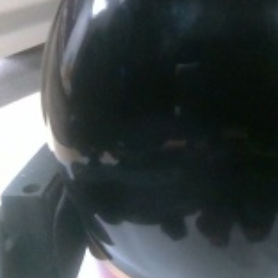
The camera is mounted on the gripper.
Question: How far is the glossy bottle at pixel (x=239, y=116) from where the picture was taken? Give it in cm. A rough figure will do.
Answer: About 5 centimetres.

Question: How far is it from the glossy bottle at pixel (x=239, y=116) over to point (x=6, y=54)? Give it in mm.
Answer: They're about 1603 millimetres apart.

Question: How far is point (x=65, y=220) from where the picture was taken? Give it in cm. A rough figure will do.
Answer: Maybe 8 centimetres.

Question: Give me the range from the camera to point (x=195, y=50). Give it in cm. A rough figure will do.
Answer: 5 centimetres, roughly.

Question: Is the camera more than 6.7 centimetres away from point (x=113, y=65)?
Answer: No

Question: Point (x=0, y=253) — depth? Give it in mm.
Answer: Approximately 65 millimetres.

